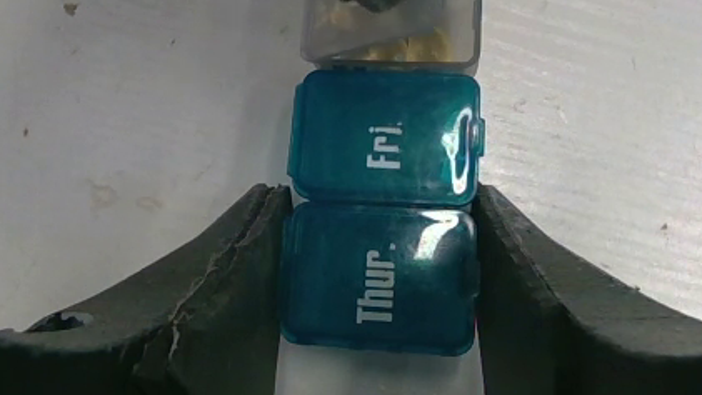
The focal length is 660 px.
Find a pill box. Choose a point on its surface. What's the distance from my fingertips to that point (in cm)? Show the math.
Where the fingertips would meet: at (381, 202), depth ≈ 14.9 cm
Pill box: at (374, 279), depth ≈ 12.8 cm
Forward = object depth - fingertip depth = 12.8 - 14.9 = -2.1 cm
Right of the fingertips ≈ -0.1 cm
Down from the fingertips ≈ 1.2 cm
Straight-line distance = √(forward² + right² + down²) = √((-2.1)² + (-0.1)² + 1.2²) = 2.4 cm
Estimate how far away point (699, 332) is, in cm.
6.9
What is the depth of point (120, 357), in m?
0.056
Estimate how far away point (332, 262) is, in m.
0.130
